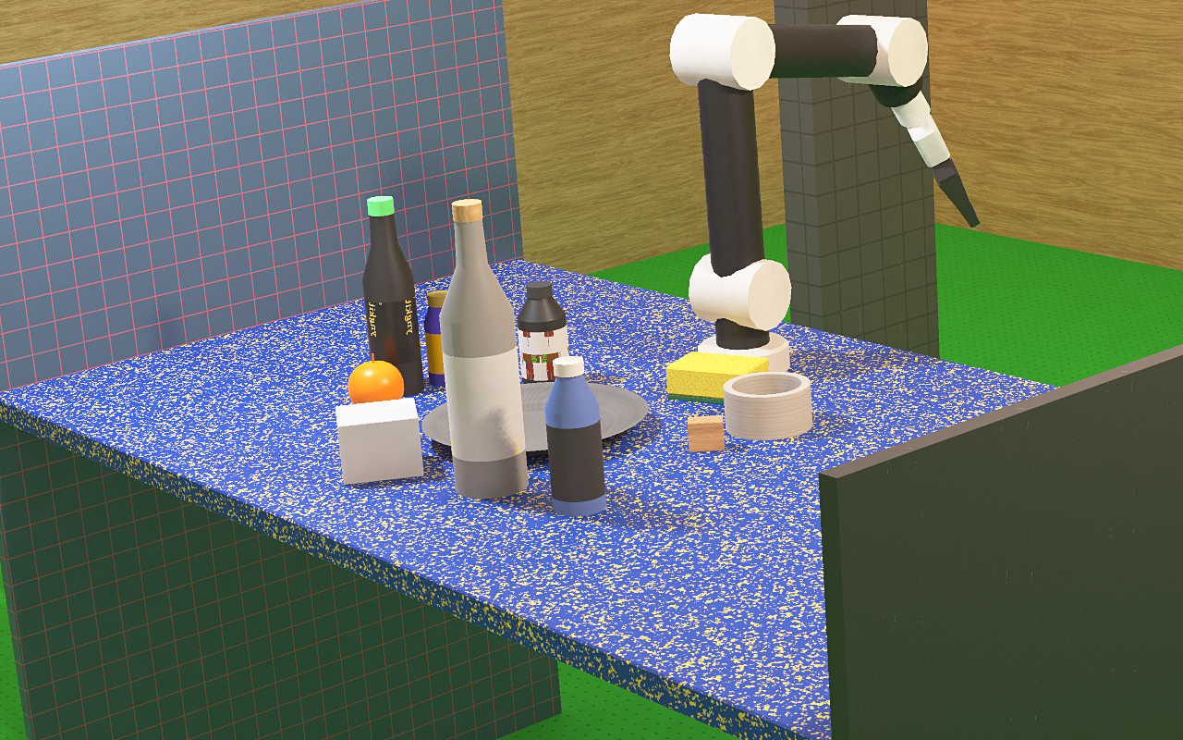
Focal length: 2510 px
distance camera to the bottle at column 481, row 369 - 8.3 feet
the block at column 705, row 434 camera depth - 8.7 feet
the block at column 705, row 434 to the bottle at column 481, row 369 dist - 0.9 feet
the point at column 799, row 68 depth (from camera) - 9.4 feet
measured distance the point at column 13, row 512 to the point at column 639, row 704 - 3.5 feet
distance camera to the point at column 639, row 704 - 12.3 feet
